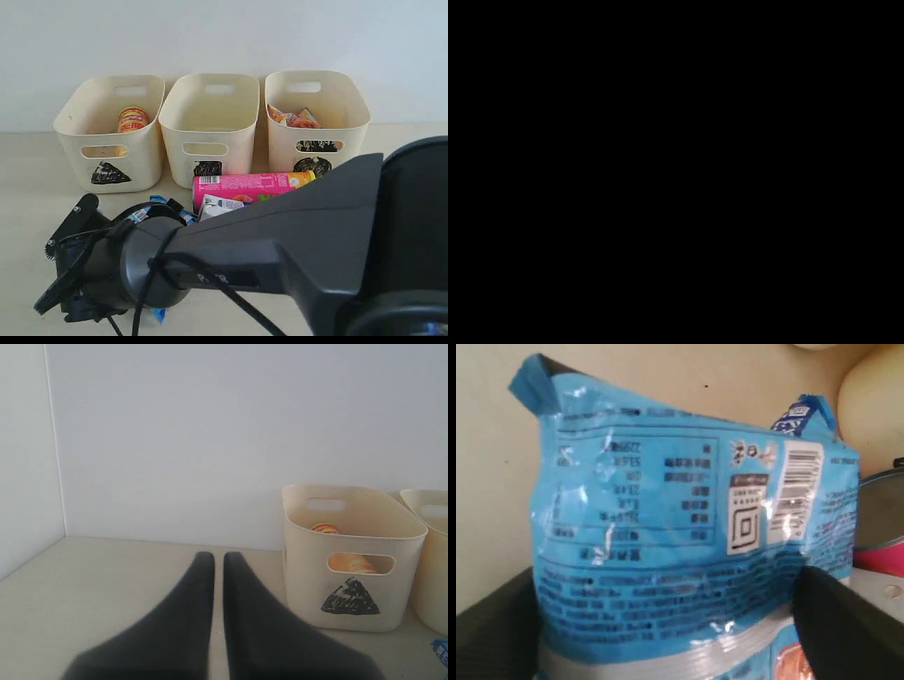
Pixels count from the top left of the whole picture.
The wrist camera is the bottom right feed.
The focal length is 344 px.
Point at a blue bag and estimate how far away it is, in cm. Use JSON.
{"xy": [665, 506], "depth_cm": 8.4}
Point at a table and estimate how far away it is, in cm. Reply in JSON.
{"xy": [491, 483], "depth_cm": 12.3}
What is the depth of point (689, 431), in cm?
8.3
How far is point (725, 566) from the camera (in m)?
0.094
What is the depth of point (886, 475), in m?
0.212
